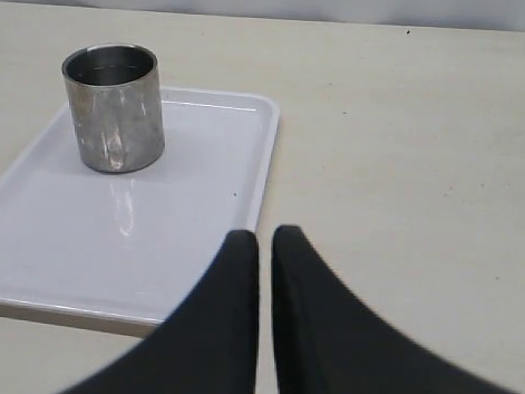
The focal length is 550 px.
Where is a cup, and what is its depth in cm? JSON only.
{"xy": [108, 123], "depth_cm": 40.7}
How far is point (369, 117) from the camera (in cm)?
50.8
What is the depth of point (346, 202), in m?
0.408
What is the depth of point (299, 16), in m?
0.716
